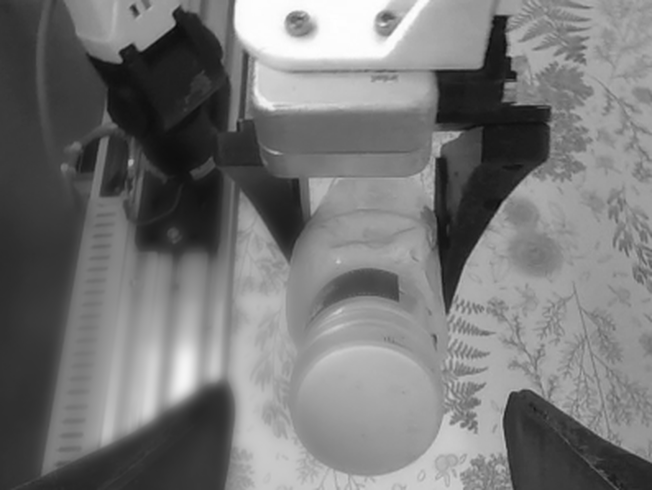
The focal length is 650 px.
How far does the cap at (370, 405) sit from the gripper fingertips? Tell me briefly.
The separation between the fingertips and the cap at (370, 405) measures 0.014 m.
